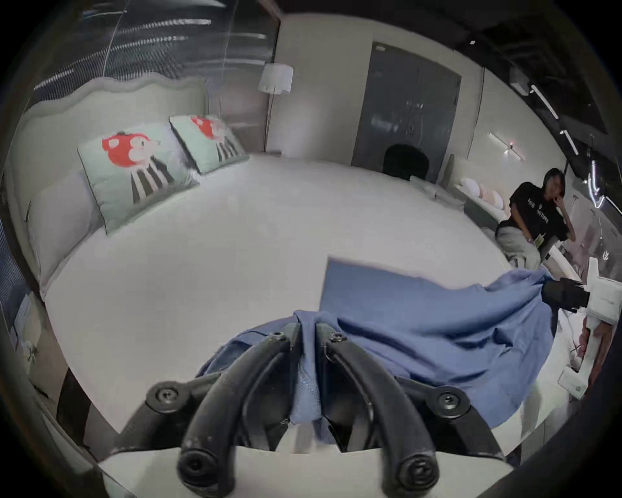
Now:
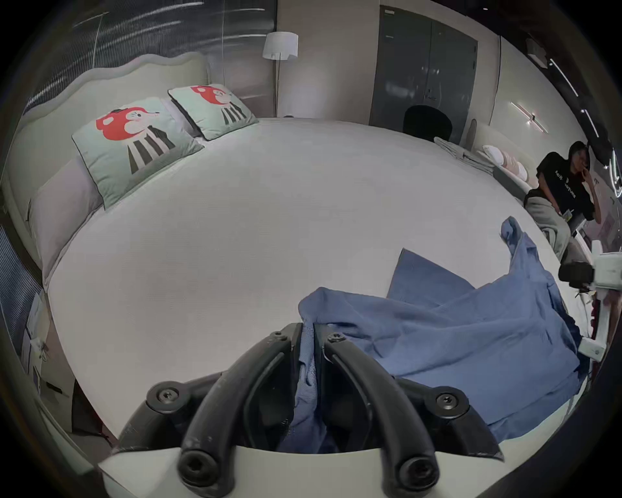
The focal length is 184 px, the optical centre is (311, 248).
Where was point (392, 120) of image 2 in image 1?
[374, 156]
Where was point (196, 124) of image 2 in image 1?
[193, 157]
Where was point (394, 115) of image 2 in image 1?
[376, 151]
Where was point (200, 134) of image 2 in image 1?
[195, 167]
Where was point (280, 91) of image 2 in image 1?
[271, 124]
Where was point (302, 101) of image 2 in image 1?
[291, 135]
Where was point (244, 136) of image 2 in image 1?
[236, 172]
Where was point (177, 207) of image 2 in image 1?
[180, 245]
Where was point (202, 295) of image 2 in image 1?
[210, 322]
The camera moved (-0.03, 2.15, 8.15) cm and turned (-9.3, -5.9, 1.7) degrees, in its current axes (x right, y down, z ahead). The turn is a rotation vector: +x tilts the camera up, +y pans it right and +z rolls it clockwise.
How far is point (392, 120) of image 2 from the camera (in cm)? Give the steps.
In image 1: (374, 156)
Lens distortion: too large to triangulate
Estimated depth: about 204.6 cm
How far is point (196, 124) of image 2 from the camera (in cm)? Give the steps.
In image 1: (193, 157)
Lens distortion: too large to triangulate
Estimated depth: about 61.5 cm
